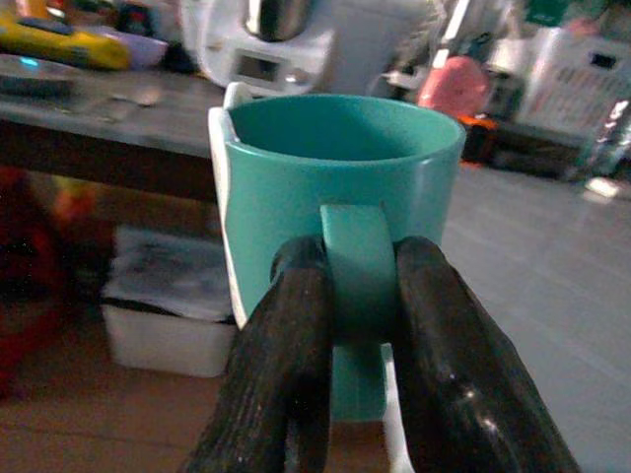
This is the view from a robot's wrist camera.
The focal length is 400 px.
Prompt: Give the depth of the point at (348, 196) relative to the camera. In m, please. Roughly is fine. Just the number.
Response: 0.09

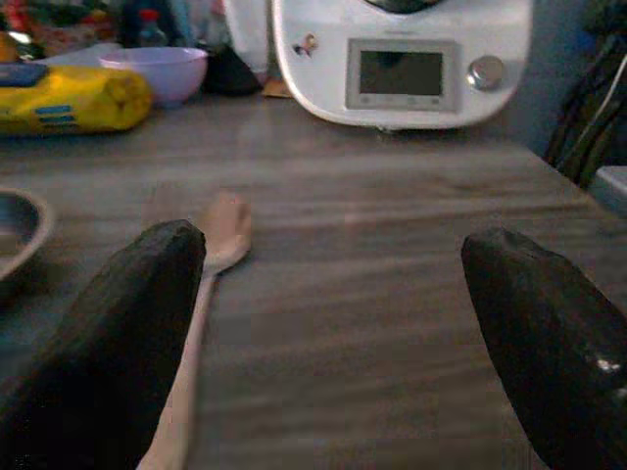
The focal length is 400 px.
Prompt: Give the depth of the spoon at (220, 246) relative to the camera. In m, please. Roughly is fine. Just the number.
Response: 0.24

